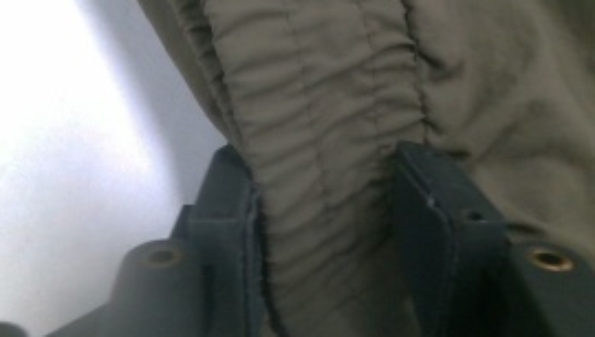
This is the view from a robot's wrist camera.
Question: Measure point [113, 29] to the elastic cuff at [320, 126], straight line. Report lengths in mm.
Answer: ~64 mm

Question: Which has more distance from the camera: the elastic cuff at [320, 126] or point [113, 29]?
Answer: Point [113, 29] is further.

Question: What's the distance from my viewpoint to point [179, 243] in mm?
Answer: Around 67 mm.

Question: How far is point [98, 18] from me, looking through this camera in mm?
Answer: Maybe 115 mm.

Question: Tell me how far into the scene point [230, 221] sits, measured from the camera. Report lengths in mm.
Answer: It's about 68 mm away.

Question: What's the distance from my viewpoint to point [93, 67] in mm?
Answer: 111 mm, roughly.

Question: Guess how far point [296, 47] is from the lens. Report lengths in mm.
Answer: Approximately 84 mm.

